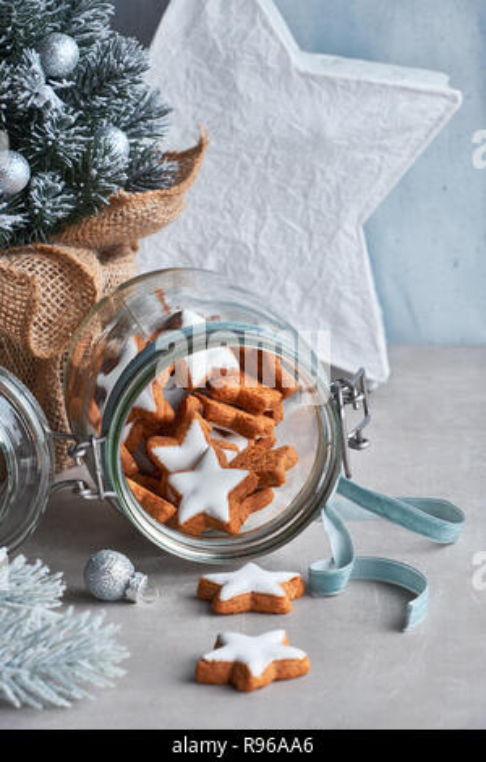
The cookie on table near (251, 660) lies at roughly 640 mm from the camera.
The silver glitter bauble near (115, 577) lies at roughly 700 mm from the camera.
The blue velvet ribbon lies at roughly 719 mm from the camera.
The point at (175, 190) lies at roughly 793 mm from the camera.
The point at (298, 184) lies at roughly 950 mm from the camera.
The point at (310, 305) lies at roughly 978 mm from the camera.
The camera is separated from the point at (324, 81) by 926 mm.
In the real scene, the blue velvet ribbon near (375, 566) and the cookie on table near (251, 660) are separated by 101 mm, point to point.
